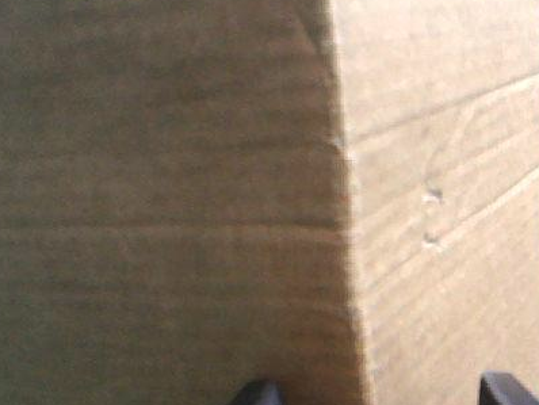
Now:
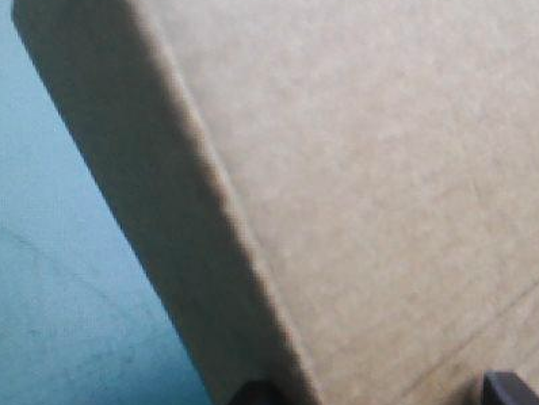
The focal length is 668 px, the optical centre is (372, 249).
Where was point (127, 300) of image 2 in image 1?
out of view
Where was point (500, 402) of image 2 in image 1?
on the gripper
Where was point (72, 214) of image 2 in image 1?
out of view
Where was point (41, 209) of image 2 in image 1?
out of view
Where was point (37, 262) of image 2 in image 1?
out of view
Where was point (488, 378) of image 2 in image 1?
on the gripper
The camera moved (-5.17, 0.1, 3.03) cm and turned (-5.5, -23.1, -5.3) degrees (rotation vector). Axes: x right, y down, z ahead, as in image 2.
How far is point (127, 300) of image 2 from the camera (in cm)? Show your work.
Match in image 1: out of view, so can't triangulate
Depth ≈ 35.0 cm
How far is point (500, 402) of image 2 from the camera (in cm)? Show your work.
Match in image 1: it moves with the camera, so can't triangulate
Depth ≈ 10.4 cm
